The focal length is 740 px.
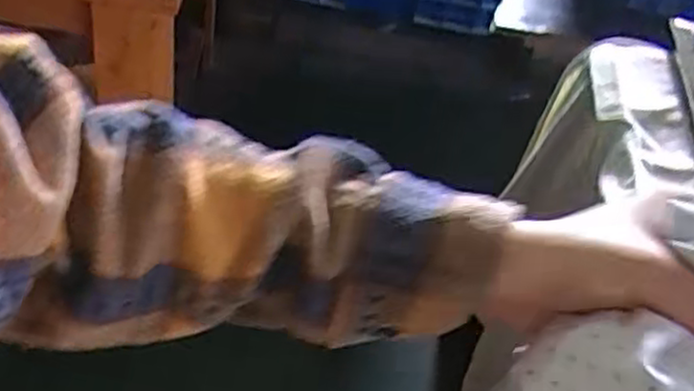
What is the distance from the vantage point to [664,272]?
12.90 inches

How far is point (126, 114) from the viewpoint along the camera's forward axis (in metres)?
0.379

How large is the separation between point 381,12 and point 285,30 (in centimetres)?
18.7

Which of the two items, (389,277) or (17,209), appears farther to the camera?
(389,277)

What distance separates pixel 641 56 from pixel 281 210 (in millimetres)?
675

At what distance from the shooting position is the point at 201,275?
1.176 feet

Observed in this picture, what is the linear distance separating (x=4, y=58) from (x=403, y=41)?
1.089 m

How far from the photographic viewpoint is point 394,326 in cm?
38.6

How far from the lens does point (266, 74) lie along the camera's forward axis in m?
1.484

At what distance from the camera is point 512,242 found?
0.352 metres

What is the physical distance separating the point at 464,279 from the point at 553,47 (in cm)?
111.5

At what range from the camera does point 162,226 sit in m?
0.350

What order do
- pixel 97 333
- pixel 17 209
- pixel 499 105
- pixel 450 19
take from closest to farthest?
pixel 17 209 < pixel 97 333 < pixel 450 19 < pixel 499 105

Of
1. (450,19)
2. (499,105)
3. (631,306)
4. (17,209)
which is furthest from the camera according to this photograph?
(499,105)

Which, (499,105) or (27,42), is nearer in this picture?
(27,42)

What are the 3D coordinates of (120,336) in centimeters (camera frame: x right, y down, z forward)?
(-12.2, 7.6, 38.4)

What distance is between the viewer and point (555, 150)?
85.8cm

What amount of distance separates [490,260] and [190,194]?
0.146 meters

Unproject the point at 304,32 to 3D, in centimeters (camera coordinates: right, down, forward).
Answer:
(-8.1, -29.9, 140.0)

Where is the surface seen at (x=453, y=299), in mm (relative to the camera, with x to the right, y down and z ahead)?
(51, 51, 362)

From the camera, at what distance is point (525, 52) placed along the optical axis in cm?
137.4

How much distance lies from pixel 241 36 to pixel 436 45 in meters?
0.365

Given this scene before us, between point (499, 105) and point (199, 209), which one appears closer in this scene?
point (199, 209)
